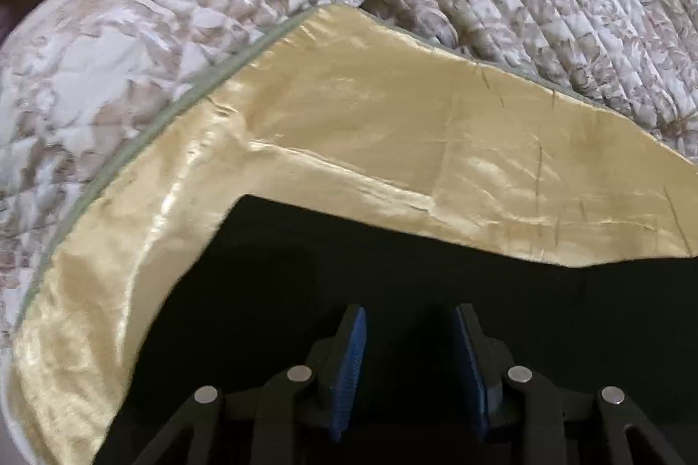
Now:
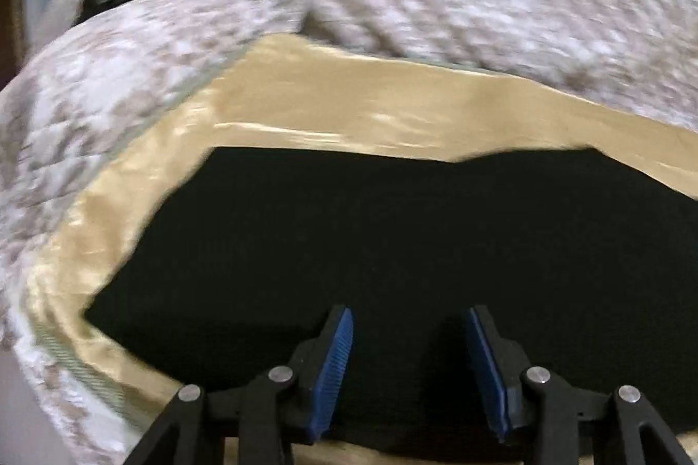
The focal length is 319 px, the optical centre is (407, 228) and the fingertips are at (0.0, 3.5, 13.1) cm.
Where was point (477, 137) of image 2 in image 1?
[592, 216]
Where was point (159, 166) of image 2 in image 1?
[164, 213]
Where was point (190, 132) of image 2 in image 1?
[208, 157]
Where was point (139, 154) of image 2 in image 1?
[135, 189]
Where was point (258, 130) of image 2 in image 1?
[310, 167]
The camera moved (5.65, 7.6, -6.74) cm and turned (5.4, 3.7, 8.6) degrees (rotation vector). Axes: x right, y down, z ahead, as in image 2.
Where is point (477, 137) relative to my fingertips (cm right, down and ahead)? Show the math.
Match in image 1: (592, 216)
Lens distortion: too large to triangulate
Depth by eye ≈ 28.8 cm
Right of the camera ≈ 6.6 cm
Down from the camera ≈ -8.6 cm
From the fingertips = (right, down, depth) - fingertips = (6.6, -8.6, 28.8) - (0.0, 3.5, 13.1) = (6.6, -12.1, 15.7) cm
If I closed now, would that point be between the fingertips? no
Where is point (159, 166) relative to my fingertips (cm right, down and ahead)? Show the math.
Match in image 1: (164, 213)
Lens distortion: too large to triangulate
Depth by eye ≈ 19.7 cm
Right of the camera ≈ -20.1 cm
Down from the camera ≈ -5.1 cm
From the fingertips = (right, down, depth) - fingertips = (-20.1, -5.1, 19.7) - (0.0, 3.5, 13.1) = (-20.1, -8.6, 6.6) cm
If I closed now, would that point be between the fingertips? no
